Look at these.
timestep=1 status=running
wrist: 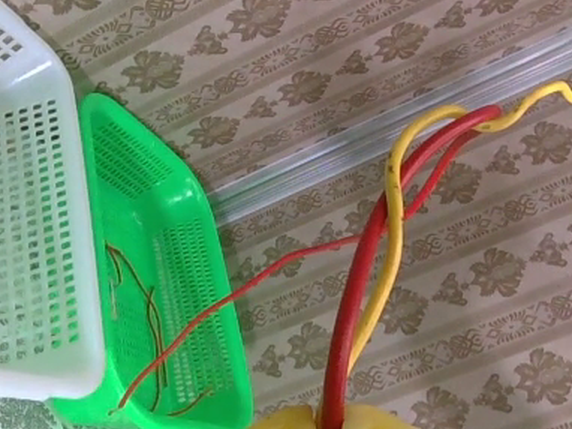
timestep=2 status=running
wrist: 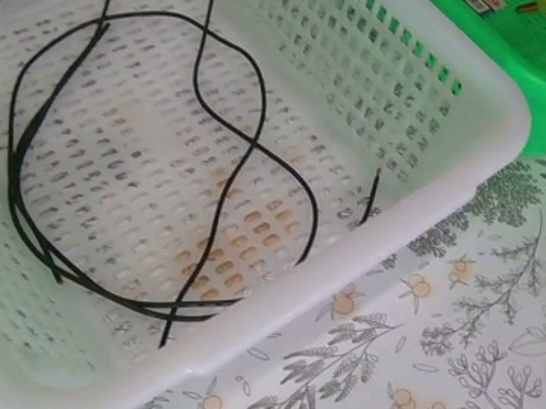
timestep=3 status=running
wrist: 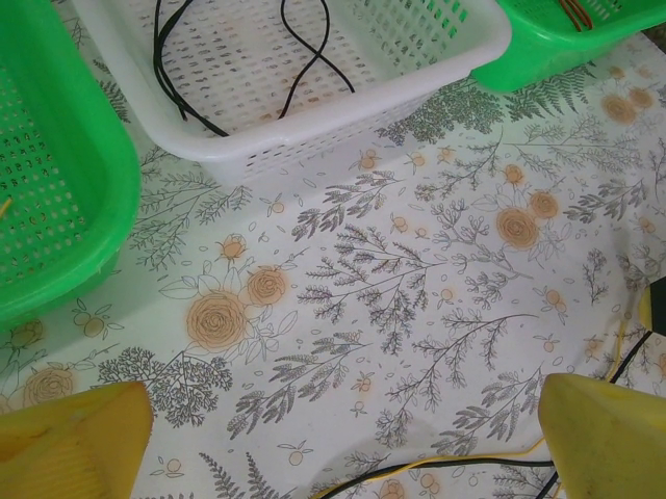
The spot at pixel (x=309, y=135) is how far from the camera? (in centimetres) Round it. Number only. 23
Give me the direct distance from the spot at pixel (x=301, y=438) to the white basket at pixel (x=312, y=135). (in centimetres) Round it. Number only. 19
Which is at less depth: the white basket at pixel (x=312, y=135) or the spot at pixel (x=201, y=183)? white basket at pixel (x=312, y=135)
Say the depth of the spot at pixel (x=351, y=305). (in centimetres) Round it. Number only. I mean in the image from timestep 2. 33
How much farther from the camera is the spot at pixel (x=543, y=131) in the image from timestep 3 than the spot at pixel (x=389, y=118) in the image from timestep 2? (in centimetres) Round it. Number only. 5
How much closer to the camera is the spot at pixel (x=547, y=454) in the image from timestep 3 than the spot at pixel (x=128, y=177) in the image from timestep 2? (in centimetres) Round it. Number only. 8
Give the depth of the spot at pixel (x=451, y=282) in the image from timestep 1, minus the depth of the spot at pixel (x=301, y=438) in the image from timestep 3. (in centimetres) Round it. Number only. 50
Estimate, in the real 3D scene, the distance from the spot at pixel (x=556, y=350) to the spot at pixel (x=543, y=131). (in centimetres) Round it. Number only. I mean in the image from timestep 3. 22
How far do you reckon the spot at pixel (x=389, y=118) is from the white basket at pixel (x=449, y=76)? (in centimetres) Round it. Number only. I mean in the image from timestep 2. 5
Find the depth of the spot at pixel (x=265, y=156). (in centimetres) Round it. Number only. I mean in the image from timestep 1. 87
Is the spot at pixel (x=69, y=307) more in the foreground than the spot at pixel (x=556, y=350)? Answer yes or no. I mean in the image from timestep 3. yes
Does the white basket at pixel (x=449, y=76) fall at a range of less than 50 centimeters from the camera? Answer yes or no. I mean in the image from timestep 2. yes
